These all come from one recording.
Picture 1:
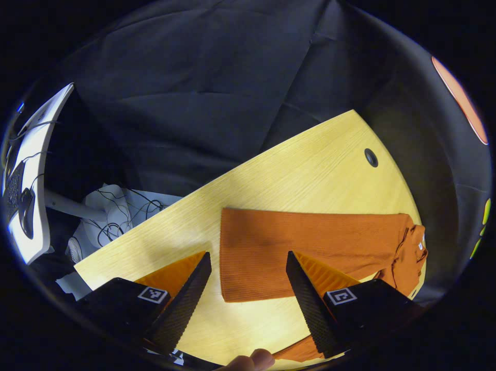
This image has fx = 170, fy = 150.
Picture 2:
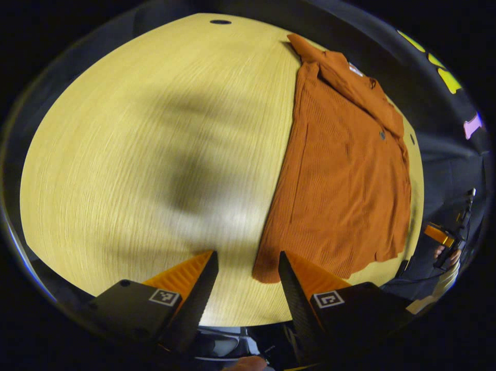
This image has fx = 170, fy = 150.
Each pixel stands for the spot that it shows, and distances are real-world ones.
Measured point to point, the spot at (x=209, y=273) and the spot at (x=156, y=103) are 186 millimetres apart.
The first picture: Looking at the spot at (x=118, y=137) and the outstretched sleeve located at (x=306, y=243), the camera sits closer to the outstretched sleeve located at (x=306, y=243).
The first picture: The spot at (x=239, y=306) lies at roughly 152 millimetres from the camera.
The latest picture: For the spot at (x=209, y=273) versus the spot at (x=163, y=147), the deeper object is the spot at (x=163, y=147).
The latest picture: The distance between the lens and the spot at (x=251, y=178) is 156 millimetres.
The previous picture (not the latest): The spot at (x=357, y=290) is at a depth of 58 millimetres.
